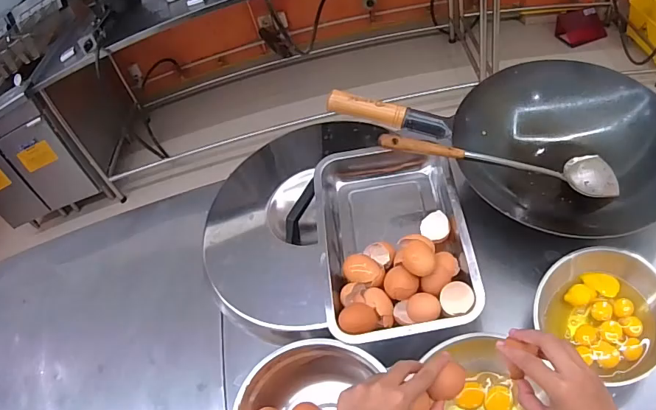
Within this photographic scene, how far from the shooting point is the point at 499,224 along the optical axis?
0.675m

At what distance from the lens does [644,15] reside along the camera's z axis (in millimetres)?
1946

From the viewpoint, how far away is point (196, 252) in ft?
2.662

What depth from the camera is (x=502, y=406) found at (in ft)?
1.699

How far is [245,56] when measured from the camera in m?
2.601

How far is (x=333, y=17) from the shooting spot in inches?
93.93

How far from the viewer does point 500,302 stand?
65.0cm

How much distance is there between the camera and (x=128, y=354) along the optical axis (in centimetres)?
74.4

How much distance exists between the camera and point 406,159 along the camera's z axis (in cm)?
74.9
